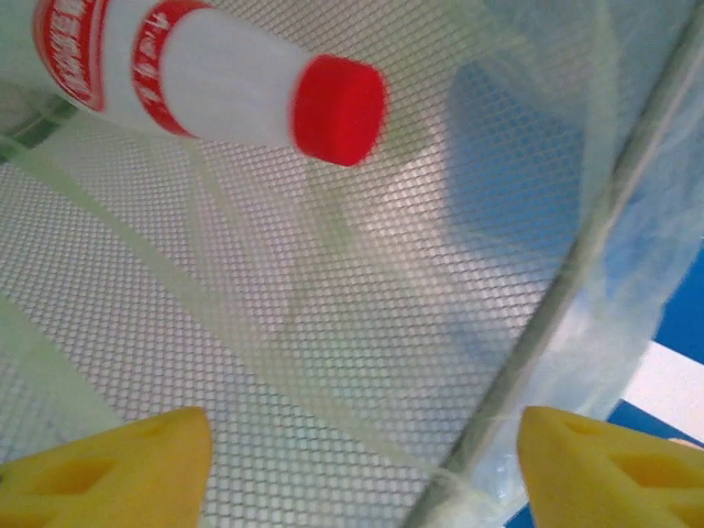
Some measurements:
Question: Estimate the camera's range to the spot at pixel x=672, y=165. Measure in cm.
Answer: approximately 12.1 cm

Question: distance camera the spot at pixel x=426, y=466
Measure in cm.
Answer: approximately 12.4 cm

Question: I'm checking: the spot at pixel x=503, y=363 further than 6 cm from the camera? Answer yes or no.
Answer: yes

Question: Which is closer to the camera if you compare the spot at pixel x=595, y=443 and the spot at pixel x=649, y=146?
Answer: the spot at pixel x=595, y=443

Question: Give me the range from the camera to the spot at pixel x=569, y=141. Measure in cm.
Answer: approximately 13.9 cm

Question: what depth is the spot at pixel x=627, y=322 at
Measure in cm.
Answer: approximately 13.5 cm

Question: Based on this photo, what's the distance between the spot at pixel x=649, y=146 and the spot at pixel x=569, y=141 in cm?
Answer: approximately 2.4 cm

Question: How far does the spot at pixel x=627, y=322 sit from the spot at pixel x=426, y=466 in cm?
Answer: approximately 7.7 cm

